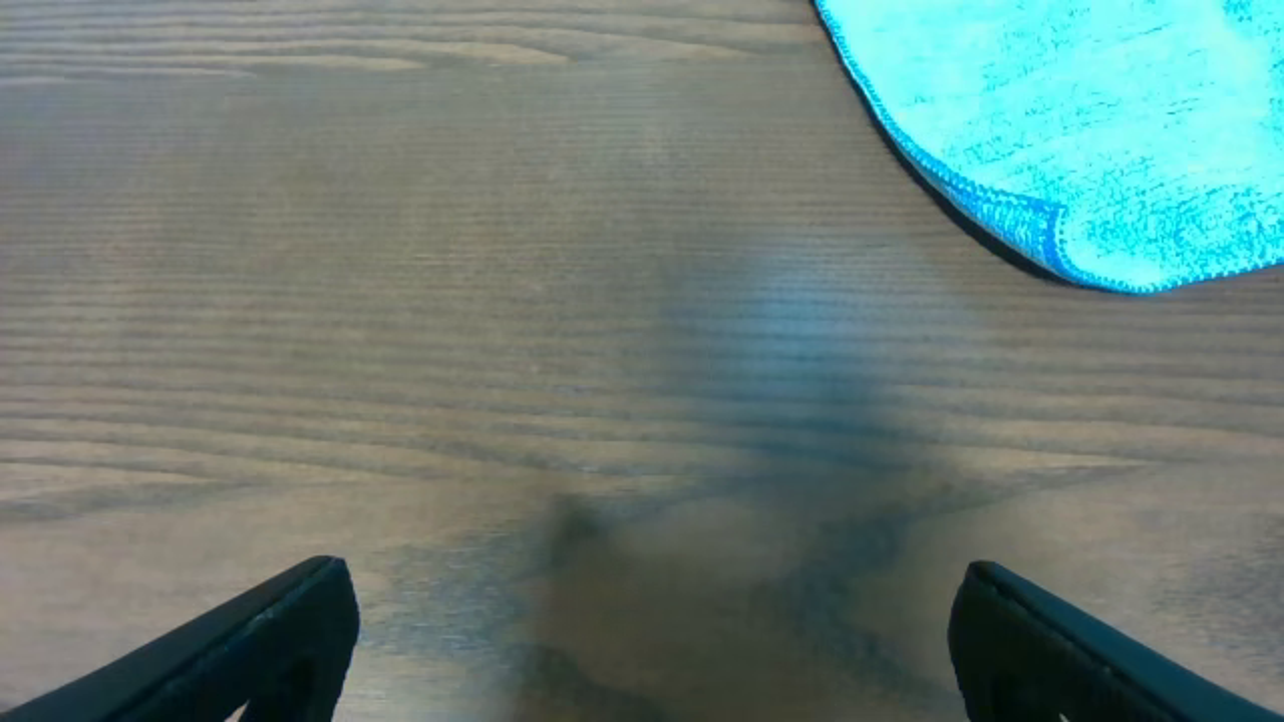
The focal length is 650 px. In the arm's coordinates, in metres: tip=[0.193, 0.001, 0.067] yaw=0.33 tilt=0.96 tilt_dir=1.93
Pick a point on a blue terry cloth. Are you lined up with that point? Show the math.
Blue terry cloth: at (1080, 113)
Where the gripper would land if lowered vertically: (654, 646)
Gap right in the picture ≈ 0.152 m
Gap up in the picture ≈ 0.174 m
Picture right, in the arm's axes = (cos(yaw), sin(yaw)) = (cos(0.33), sin(0.33)) = (0.946, 0.324)
Picture up, in the arm's axes = (-sin(yaw), cos(yaw)) = (-0.324, 0.946)
Move = gap right × picture right + gap up × picture up = 0.152 × (0.946, 0.324) + 0.174 × (-0.324, 0.946) = (0.087, 0.214) m
New position = tip + move = (0.193, 0.001) + (0.087, 0.214) = (0.280, 0.215) m
Distance to move = √(0.087² + 0.214²) = 0.231 m
Lined up (within 0.02 m)? 0.231 ≥ 0.02, so no
